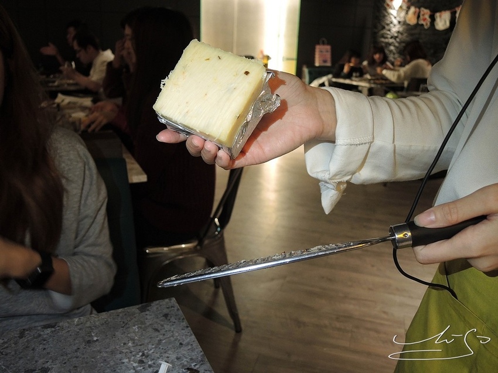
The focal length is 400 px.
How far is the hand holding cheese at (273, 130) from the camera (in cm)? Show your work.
Opposite edges: (159, 142), (328, 91)
Physical size ≈ 17.7 cm
Apparent size = √((328 − 159)² + (142 − 91)²) = 177 px
Depth = focal length × physical size ÷ apparent size = 400 × 17.7 ÷ 177 = 40.0 cm
